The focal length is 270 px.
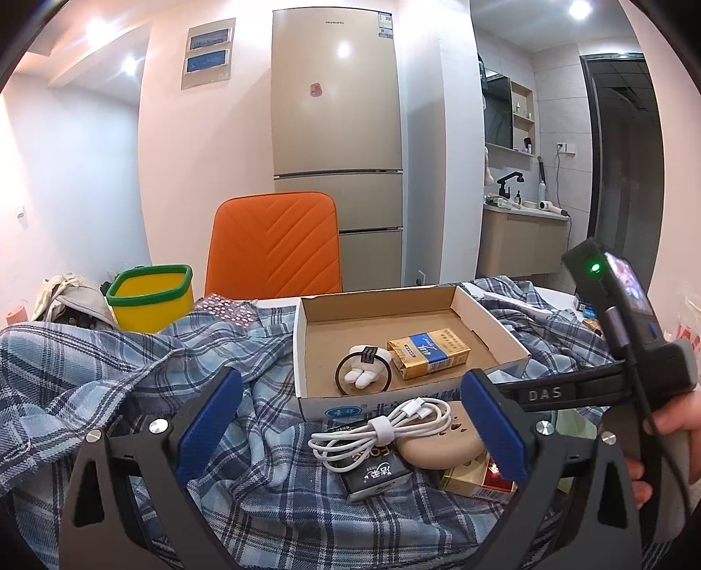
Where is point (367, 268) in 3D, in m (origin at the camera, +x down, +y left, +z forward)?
(-0.104, -0.080, 1.168)

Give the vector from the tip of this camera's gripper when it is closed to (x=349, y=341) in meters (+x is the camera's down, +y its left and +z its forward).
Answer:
(0.027, -0.001, 0.209)

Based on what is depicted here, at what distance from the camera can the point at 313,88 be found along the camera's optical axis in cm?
82.1

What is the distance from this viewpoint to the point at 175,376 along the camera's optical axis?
18.7cm

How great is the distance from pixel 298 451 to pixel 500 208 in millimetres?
1453

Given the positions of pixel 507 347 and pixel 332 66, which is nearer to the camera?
pixel 507 347

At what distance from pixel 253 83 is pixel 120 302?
1.507 m

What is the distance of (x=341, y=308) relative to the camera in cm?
38.1

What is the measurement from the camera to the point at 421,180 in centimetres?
139.0

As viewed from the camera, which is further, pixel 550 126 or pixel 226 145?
pixel 550 126

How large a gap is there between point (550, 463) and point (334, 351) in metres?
0.288

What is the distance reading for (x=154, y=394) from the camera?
15.1cm

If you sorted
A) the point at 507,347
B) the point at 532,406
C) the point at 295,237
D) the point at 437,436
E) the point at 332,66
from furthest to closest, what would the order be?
the point at 332,66 > the point at 295,237 > the point at 507,347 > the point at 437,436 > the point at 532,406

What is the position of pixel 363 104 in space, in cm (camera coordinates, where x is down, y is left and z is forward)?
(-75.2, -5.8, 88.2)

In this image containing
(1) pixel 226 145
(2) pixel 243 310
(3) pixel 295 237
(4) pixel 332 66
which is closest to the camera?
(2) pixel 243 310

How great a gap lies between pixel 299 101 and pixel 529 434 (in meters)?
1.127

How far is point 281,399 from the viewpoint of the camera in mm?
256

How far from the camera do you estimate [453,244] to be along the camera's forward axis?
1.284 metres

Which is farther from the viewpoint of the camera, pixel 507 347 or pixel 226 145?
pixel 226 145

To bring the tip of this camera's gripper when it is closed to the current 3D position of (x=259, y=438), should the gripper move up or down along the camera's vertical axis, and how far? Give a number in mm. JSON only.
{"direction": "down", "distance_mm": 78}

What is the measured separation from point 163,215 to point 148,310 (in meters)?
1.446

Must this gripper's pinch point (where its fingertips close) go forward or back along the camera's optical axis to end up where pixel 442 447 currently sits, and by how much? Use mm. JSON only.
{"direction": "forward", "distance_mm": 29}

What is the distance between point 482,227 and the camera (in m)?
1.378

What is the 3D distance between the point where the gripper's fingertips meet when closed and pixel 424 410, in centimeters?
11.3

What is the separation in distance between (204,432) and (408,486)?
0.526 feet

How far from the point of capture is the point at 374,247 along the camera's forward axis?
1134 mm

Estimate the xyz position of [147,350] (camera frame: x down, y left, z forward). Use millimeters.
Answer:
(55, 194, 202)
